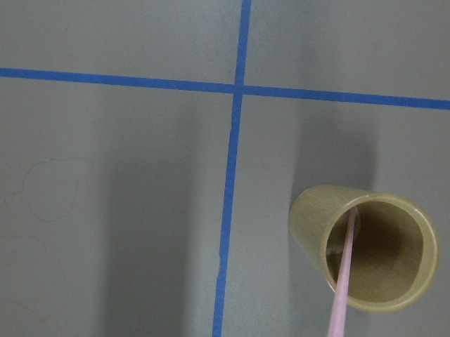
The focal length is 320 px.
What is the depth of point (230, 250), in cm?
35.0
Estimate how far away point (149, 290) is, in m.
0.35
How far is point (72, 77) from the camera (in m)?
0.36
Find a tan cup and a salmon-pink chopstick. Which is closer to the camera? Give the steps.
Tan cup: pixel (396, 245), depth ≈ 26.8 cm
Salmon-pink chopstick: pixel (336, 319), depth ≈ 20.0 cm
Comparison: 20.0 < 26.8
Closer: salmon-pink chopstick
